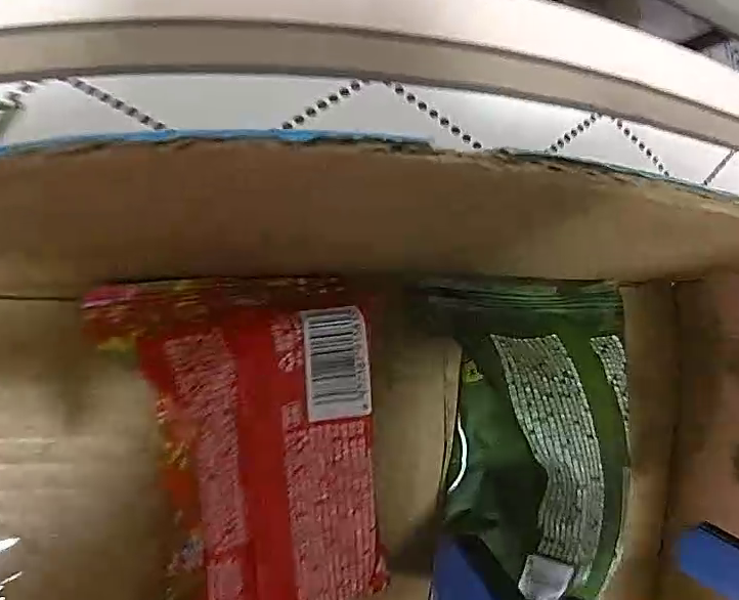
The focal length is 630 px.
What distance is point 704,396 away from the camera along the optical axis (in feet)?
0.729

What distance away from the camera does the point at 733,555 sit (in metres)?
0.153

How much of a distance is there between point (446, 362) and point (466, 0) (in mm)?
132

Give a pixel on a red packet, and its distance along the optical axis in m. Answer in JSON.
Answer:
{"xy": [266, 459], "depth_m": 0.152}

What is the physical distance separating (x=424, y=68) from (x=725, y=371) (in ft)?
0.507

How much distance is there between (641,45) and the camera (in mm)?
253

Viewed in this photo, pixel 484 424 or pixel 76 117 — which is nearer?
pixel 76 117

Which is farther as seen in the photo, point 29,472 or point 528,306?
point 528,306

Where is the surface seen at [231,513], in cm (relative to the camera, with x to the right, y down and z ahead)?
(-3.3, 5.3, 14.7)

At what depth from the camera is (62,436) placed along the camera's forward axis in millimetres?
155

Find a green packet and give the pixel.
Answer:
(544, 428)

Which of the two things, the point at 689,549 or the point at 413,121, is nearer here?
the point at 689,549

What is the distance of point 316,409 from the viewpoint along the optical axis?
0.520 feet

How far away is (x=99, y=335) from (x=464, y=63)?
0.507 ft

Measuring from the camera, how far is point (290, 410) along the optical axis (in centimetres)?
15.5

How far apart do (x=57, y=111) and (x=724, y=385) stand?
247 mm

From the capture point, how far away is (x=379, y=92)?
201 mm

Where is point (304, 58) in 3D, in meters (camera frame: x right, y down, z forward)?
(-0.017, -0.077, 0.191)

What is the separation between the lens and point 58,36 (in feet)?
0.531
